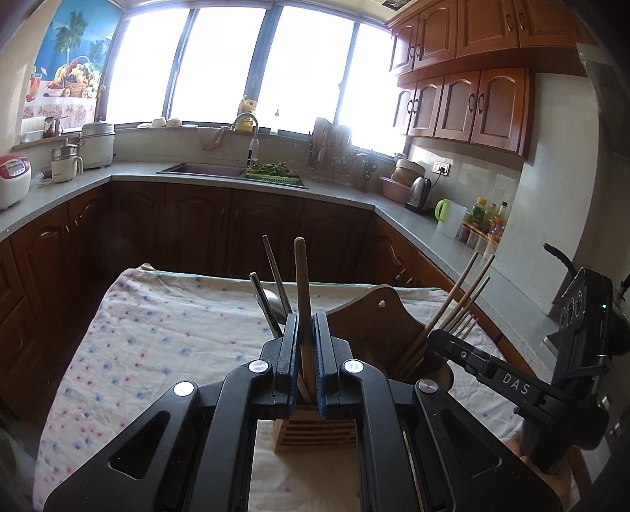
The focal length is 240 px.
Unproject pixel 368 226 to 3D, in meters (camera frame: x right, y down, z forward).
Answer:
(0.343, -0.167, 1.237)

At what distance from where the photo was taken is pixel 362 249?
50.65 inches

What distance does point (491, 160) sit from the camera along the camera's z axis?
2.955 feet

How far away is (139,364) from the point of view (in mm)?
245

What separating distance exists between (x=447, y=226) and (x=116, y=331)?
1.208 metres

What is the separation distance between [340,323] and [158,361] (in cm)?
24.6

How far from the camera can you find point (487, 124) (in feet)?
2.305

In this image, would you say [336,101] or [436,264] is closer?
[436,264]

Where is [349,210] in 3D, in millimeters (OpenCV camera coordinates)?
(236, -241, 1201)

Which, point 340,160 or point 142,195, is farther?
point 340,160

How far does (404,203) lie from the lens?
145.1cm

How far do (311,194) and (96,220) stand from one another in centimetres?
110.7

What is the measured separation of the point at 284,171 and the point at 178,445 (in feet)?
4.335

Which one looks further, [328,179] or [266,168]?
[328,179]

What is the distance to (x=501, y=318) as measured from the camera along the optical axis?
42.7 centimetres

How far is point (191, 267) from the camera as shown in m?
1.236

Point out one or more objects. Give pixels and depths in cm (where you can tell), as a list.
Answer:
- tabletop (158, 339): 29.2 cm
- wooden stick (302, 299)
- wooden holder (315, 435): 17.6 cm

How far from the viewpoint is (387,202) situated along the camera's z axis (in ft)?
4.533
